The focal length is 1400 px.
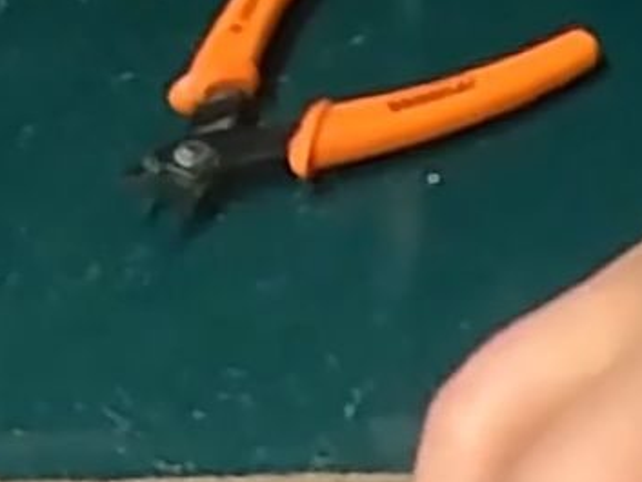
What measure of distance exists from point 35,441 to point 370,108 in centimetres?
11.4

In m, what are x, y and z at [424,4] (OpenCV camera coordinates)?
(0.029, -0.066, 0.389)

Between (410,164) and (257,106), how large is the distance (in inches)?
1.71

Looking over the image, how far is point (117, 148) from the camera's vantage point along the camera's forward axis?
34.6 centimetres

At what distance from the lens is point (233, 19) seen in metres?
0.36

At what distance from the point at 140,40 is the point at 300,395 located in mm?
133

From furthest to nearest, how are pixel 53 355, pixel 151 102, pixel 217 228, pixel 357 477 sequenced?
pixel 151 102 → pixel 217 228 → pixel 53 355 → pixel 357 477

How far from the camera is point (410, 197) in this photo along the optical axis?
326mm

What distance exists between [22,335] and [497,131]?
0.407 ft

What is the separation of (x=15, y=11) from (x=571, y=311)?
0.26 meters

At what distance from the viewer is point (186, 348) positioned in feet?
0.96

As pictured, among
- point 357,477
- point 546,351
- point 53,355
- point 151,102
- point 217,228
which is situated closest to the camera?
point 546,351

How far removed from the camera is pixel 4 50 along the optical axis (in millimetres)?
382

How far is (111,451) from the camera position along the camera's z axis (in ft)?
0.89

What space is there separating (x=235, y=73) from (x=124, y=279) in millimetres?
66

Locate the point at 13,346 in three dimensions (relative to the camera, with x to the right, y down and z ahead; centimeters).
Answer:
(-6.4, 2.2, 29.4)

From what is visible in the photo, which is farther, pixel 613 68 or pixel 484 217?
pixel 613 68

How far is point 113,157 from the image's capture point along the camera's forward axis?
0.34 m

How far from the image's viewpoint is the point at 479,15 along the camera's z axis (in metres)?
0.39

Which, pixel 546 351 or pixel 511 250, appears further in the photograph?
pixel 511 250

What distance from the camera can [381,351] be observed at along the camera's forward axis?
11.37 inches

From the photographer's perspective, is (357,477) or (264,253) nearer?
(357,477)

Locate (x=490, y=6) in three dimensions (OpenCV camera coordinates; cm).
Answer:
(4.7, -6.5, 38.6)
